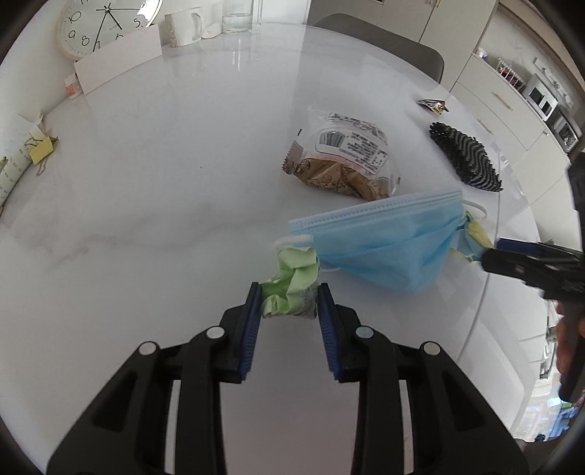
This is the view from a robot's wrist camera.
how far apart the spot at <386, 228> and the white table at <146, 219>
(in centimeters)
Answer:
About 17.0 centimeters
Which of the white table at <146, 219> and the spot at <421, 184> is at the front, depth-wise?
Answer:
The white table at <146, 219>
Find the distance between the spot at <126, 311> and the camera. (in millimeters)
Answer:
About 121 millimeters
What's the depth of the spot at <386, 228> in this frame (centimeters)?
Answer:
About 11.7 centimeters
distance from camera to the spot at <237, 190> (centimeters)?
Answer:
About 17.3 centimeters
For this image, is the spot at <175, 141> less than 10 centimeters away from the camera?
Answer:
No
